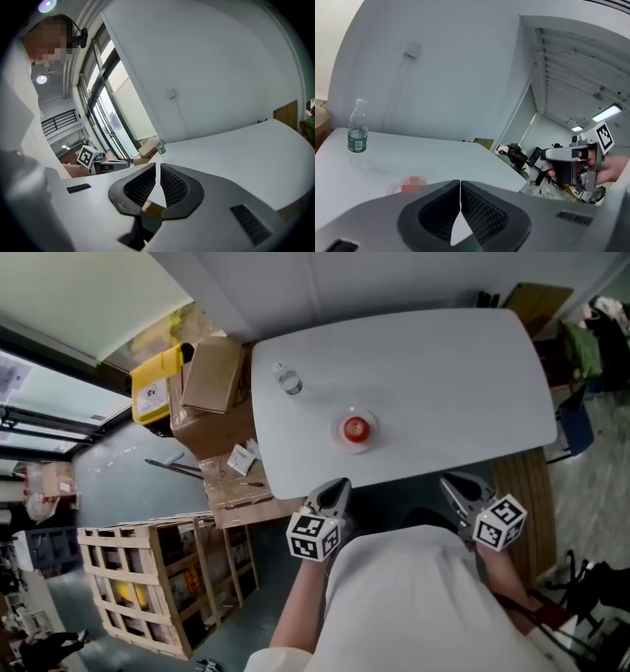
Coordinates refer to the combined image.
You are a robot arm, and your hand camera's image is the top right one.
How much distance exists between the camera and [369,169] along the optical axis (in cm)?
25.6

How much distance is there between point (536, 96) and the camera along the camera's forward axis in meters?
3.423

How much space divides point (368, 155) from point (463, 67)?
2.670ft

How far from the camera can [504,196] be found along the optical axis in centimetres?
7.1

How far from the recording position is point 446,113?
859 mm

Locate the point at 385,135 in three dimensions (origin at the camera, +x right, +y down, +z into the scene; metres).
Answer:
(-0.457, 0.049, 0.469)

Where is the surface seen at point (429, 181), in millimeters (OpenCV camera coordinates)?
(-160, 214, 363)

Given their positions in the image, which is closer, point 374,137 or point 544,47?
point 374,137

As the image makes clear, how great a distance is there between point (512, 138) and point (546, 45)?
9.125ft

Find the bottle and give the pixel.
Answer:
(357, 133)

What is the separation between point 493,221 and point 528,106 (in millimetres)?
3963

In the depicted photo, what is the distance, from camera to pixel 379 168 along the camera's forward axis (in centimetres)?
28.4

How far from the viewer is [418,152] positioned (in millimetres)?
493

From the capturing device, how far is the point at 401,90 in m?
0.534

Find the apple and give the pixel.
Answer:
(414, 183)

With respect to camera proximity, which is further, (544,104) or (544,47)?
(544,104)

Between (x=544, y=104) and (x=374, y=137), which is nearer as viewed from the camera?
(x=374, y=137)

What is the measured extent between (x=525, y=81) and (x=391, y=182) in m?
2.252

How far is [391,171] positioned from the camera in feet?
1.013
